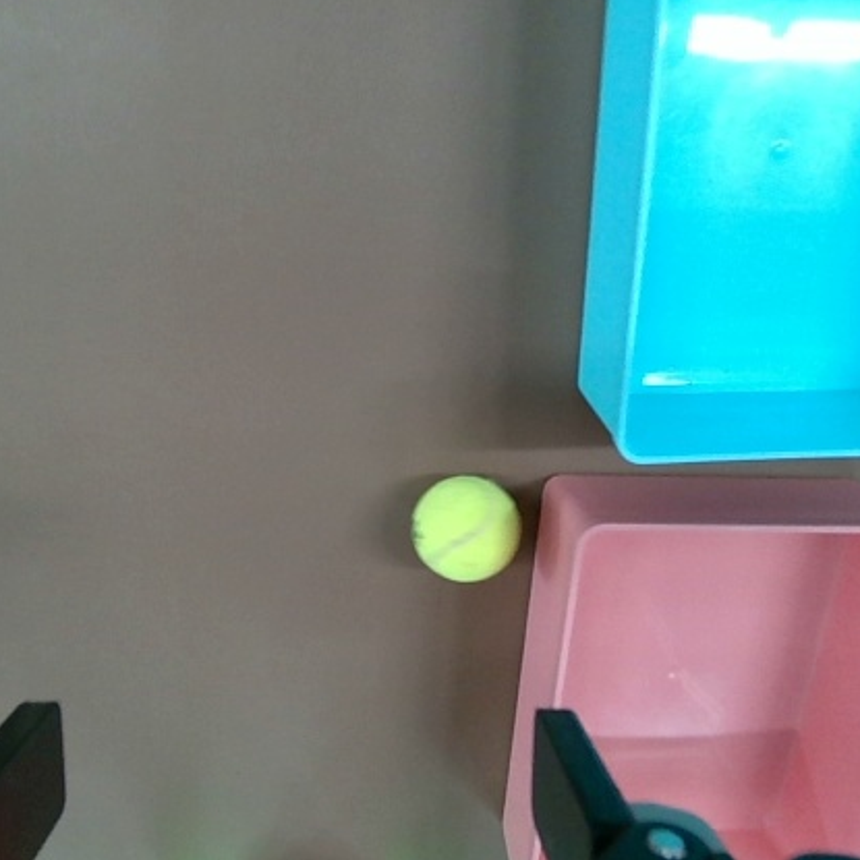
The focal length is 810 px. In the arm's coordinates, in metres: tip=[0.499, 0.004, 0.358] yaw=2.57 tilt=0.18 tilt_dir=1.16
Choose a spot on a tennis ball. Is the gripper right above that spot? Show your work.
Tennis ball: at (465, 519)
Where the gripper would land: (316, 371)
Error right in the image ≈ 0.088 m
Error up in the image ≈ -0.085 m
Image right, in the arm's axes = (cos(yaw), sin(yaw)) = (cos(2.57), sin(2.57)) = (-0.841, 0.541)
Image up, in the arm's axes = (-sin(yaw), cos(yaw)) = (-0.541, -0.841)
Move = error right * image right + error up * image up = 0.088 * (-0.841, 0.541) + (-0.085) * (-0.541, -0.841) = (-0.028, 0.119) m
Target = tip + move = (0.499, 0.004) + (-0.028, 0.119) = (0.471, 0.123) m
Length of the move = sqrt((-0.028)^2 + 0.119^2) = 0.122 m
Lined up (within 0.02 m)? 0.122 >= 0.02, so no
